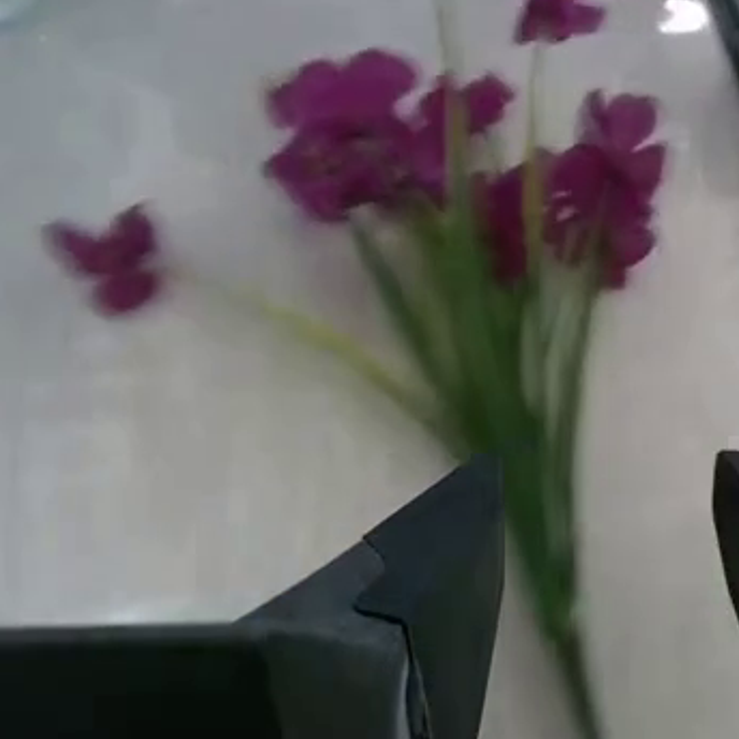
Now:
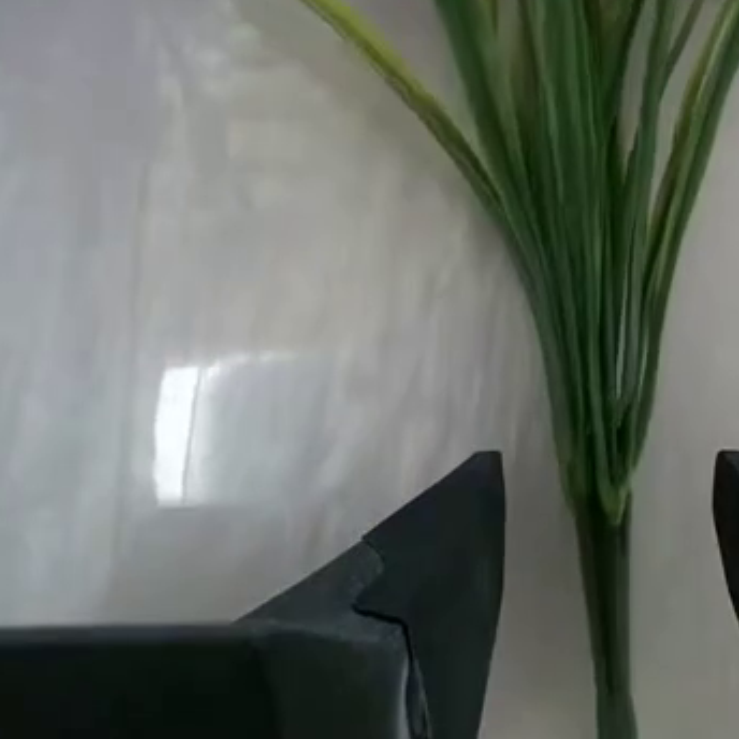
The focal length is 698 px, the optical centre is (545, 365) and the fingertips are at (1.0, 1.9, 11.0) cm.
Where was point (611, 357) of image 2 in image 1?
[547, 527]
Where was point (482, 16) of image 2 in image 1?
[428, 334]
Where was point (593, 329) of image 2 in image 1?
[535, 509]
